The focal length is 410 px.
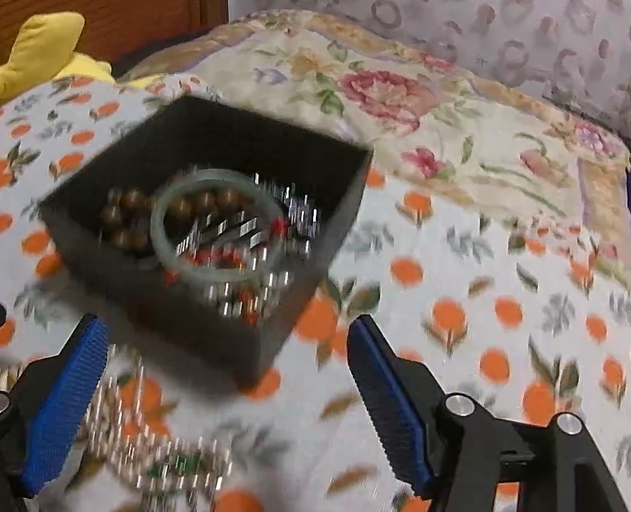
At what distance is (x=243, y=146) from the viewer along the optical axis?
246 millimetres

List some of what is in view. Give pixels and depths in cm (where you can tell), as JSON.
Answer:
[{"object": "pearl necklace", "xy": [149, 441]}, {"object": "pale green jade bangle", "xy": [157, 229]}, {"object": "black open box", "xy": [163, 289], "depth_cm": 15.0}, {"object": "yellow plush toy", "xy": [30, 55], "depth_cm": 43.0}]

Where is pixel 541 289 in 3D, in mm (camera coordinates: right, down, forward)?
(152, 25, 243)

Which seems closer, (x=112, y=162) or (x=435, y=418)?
(x=435, y=418)

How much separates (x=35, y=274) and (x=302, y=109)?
2.518ft

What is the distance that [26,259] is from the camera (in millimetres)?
207

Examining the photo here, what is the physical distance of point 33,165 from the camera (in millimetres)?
263

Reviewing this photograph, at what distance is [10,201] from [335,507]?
286 mm

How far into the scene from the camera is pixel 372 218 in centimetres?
26.6

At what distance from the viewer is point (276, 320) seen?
155 millimetres

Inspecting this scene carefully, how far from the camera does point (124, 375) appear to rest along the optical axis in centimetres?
17.6

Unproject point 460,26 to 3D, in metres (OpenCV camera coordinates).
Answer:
(0.742, -1.037, 1.638)

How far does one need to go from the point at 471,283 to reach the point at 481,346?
43mm

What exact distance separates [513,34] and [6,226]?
6.616 ft

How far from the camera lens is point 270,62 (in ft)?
3.231

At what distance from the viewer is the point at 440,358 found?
205 millimetres

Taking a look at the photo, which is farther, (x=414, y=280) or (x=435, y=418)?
(x=414, y=280)

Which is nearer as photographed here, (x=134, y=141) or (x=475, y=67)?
(x=134, y=141)
